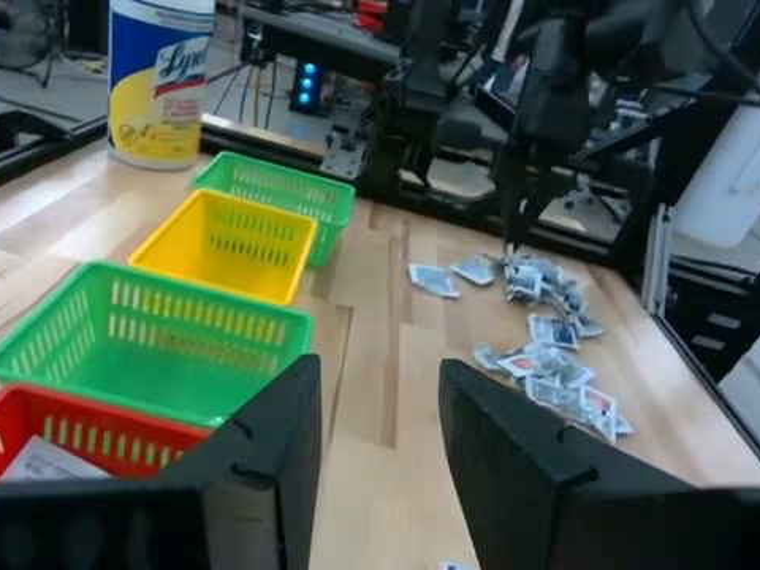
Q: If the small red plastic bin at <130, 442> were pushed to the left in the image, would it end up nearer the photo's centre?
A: No
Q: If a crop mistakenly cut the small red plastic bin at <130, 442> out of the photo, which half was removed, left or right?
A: Left
